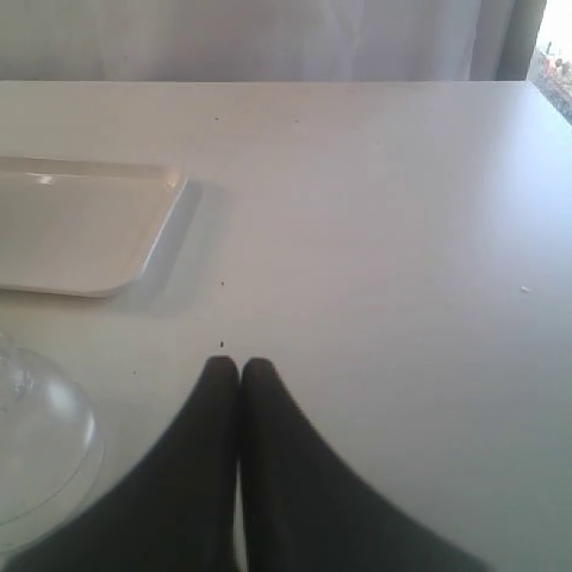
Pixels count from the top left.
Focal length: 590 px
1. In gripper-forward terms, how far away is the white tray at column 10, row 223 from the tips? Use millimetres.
About 341 millimetres.
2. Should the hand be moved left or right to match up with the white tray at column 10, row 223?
Left.
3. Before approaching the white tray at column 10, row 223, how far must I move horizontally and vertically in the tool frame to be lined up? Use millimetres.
170 millimetres left and 60 millimetres down.
